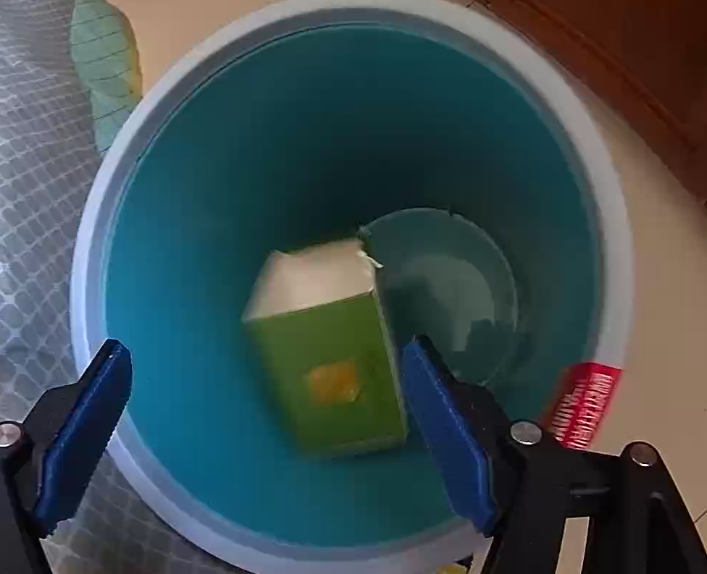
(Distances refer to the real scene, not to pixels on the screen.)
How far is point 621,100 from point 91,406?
53.9 cm

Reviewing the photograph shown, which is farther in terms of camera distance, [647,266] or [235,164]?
[647,266]

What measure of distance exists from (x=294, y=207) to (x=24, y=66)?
0.741 ft

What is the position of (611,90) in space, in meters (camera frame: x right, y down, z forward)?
(0.305, -0.205, 0.409)

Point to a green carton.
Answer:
[332, 366]

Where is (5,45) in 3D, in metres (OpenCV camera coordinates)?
(-0.254, -0.177, 0.218)

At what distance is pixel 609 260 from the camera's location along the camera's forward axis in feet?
0.393

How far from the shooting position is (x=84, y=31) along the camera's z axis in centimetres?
33.2

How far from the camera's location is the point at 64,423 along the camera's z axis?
0.228 ft

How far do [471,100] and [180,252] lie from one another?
0.163 m

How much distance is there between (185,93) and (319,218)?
0.374 feet

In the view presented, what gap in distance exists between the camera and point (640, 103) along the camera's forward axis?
0.377 meters

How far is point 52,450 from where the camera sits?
62 mm

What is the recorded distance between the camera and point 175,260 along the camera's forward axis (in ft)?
0.728

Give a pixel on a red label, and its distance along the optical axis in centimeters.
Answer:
[586, 402], 11.1 centimeters

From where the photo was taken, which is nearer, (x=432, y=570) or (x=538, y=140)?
(x=432, y=570)

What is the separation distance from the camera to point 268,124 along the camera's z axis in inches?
8.29

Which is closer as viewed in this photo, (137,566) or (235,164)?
(137,566)

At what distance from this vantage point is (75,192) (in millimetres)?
214
